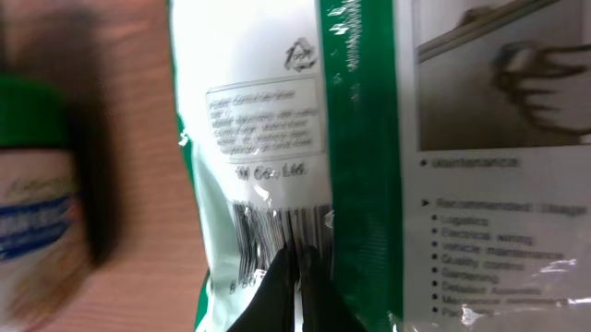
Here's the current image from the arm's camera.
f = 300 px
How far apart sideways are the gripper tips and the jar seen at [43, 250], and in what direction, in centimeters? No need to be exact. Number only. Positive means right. -8
